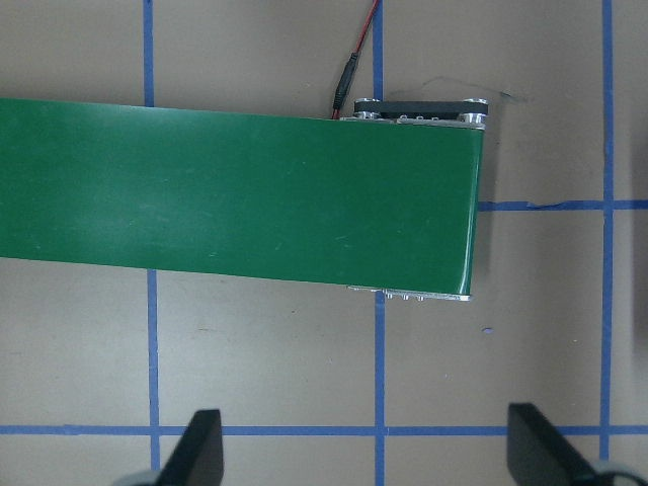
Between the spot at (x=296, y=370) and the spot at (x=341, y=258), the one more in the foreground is the spot at (x=341, y=258).
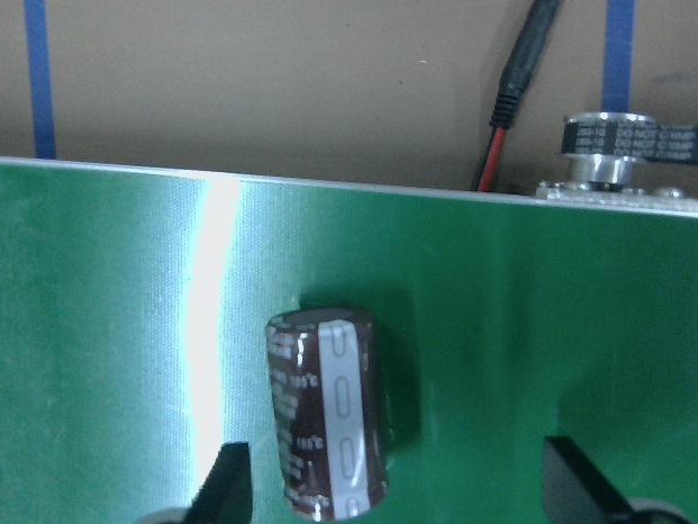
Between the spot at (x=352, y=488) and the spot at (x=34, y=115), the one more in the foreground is the spot at (x=352, y=488).
